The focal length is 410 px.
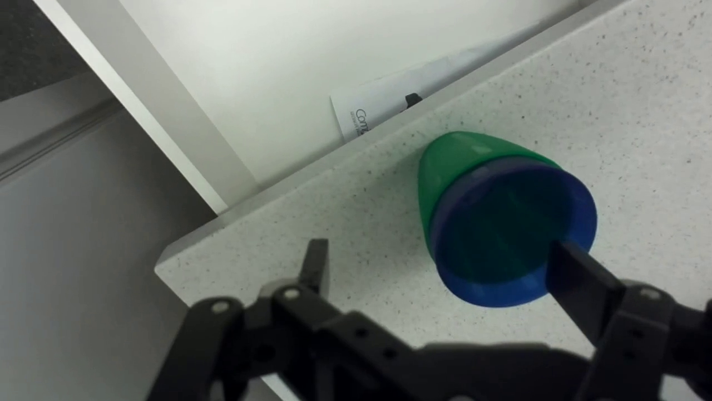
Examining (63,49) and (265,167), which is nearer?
(265,167)

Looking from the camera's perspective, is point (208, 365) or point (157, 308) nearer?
point (208, 365)

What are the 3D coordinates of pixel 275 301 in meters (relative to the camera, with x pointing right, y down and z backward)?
(-0.023, 0.027, -0.112)

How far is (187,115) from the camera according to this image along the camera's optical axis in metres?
0.376

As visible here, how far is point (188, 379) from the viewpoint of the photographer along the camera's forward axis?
84 mm

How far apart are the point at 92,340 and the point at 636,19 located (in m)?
0.438

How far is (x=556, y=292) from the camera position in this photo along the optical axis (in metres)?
0.153

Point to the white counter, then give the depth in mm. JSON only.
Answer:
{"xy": [651, 111], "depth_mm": 270}

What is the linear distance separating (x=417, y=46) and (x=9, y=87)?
1171 mm

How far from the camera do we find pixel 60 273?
1.046 ft

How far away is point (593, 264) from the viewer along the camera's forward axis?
0.437 ft

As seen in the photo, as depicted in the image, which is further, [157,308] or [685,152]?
[157,308]

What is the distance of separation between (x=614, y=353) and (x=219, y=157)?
1.214ft

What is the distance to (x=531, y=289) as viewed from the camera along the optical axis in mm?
211

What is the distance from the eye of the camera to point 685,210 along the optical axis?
0.306 meters

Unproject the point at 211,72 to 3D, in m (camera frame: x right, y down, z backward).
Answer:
(-0.144, -0.126, -0.398)

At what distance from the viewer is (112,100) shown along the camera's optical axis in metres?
0.484

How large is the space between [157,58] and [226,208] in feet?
0.516
